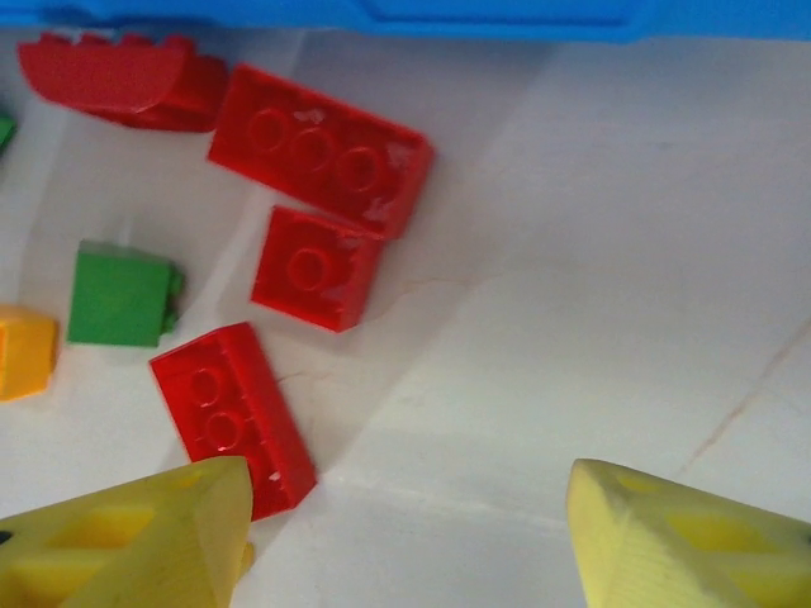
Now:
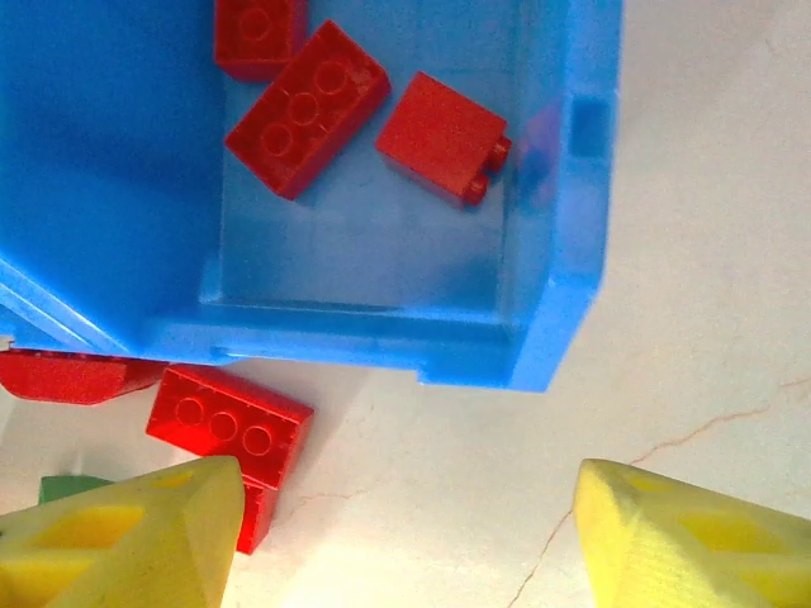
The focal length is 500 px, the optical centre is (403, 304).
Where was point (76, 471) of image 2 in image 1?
[123, 243]
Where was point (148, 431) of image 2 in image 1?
[212, 157]
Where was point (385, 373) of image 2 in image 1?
[544, 97]
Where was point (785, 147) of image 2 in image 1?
out of view
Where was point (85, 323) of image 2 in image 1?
out of view
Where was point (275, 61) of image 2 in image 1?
out of view
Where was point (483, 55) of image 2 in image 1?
out of view
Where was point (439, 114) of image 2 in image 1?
out of view
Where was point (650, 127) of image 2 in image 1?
out of view
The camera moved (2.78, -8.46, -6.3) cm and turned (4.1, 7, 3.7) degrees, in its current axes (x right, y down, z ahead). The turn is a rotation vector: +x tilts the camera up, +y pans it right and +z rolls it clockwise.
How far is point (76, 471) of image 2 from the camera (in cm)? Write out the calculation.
In image 1: (123, 243)
Lens distortion: small
Without the rotation = (123, 243) rotated by (-4.1, -7, -3.7) degrees = (36, 297)
Parallax in y = 297 − 471 = -174 px
Pixels from centre = 297 − 304 = -7 px
Depth = (focal length × move down − pixels from centre × move ahead) / parallax = (500 × (-8.46) − (-7) × (-6.3)) / (-174) = (-4230 − 44.1) / (-174) = -4274.1 / (-174) = 24.6 cm
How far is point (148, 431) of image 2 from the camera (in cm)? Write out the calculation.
In image 1: (212, 157)
Lens distortion: small
Without the rotation = (212, 157) rotated by (-4.1, -7, -3.7) degrees = (134, 203)
Parallax in y = 203 − 431 = -228 px
Pixels from centre = 203 − 304 = -101 px
Depth = (focal length × move down − pixels from centre × move ahead) / parallax = (500 × (-8.46) − (-101) × (-6.3)) / (-228) = (-4230 − 636.3) / (-228) = -4866.3 / (-228) = 21.3 cm
